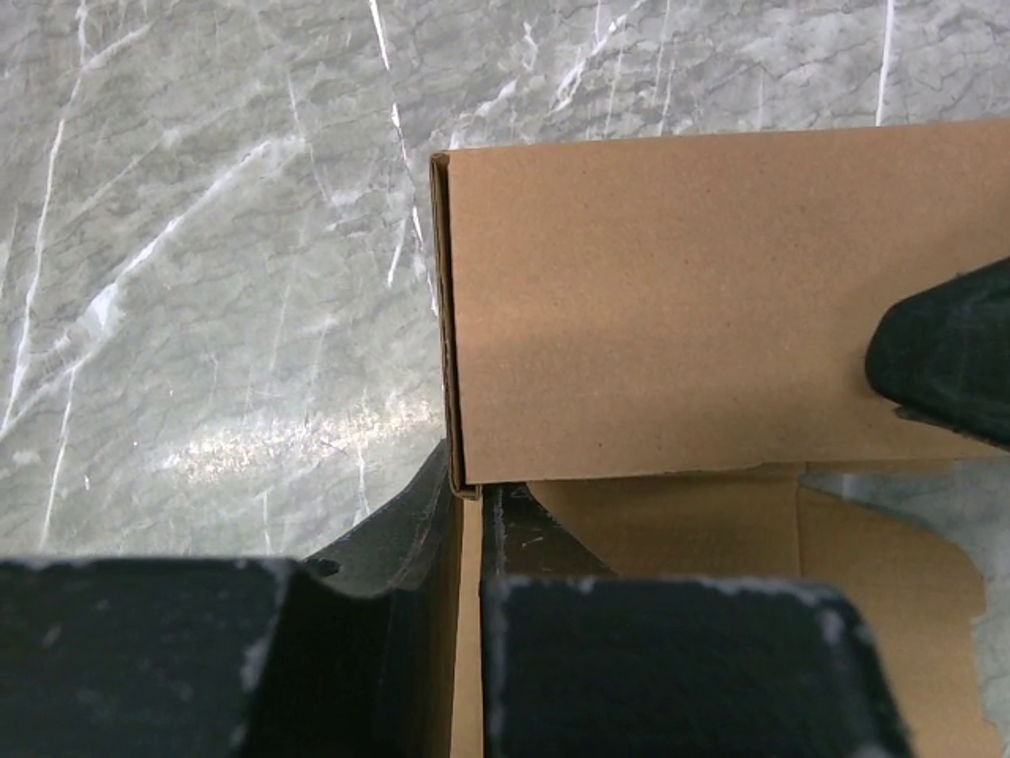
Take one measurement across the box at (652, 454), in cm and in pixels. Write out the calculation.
Real size ≈ 8.5 cm
Opposite edges: (453, 465), (963, 439)
Size in pixels = √((963 - 453)² + (465 - 439)²) = 511 px
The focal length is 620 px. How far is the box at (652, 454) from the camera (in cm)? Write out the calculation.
Depth = focal length × real size / size in pixels = 620 × 8.5 / 511 = 10.3 cm
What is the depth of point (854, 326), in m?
0.103
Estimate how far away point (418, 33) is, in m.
0.226
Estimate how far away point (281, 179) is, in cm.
21.8
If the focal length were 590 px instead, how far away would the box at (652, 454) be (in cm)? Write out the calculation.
Depth = focal length × real size / size in pixels = 590 × 8.5 / 511 = 9.8 cm
